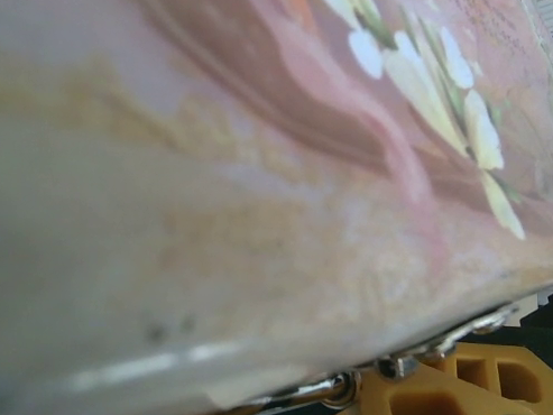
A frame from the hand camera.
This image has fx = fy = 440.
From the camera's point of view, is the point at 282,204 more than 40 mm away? Yes
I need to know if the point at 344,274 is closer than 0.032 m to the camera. No
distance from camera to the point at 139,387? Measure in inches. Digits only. 1.9
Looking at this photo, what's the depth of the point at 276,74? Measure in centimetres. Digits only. 6.6
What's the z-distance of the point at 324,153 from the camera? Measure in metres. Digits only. 0.068
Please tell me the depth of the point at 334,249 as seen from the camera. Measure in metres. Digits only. 0.065
